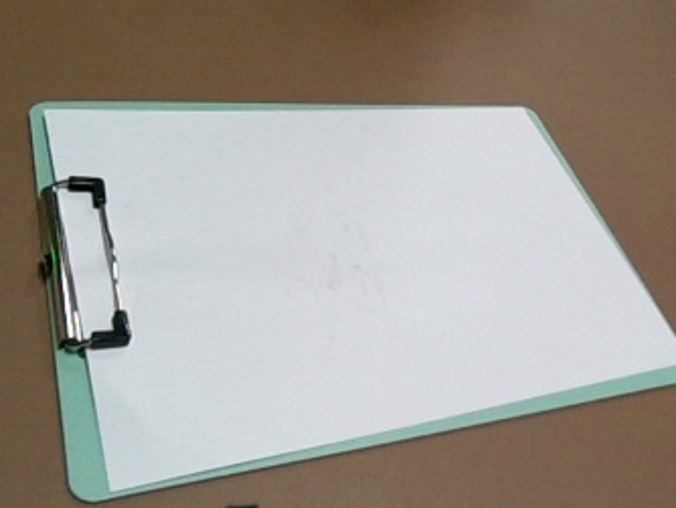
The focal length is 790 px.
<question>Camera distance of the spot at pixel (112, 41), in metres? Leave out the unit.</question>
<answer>0.475</answer>
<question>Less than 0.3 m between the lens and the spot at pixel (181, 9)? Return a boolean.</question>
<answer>False</answer>
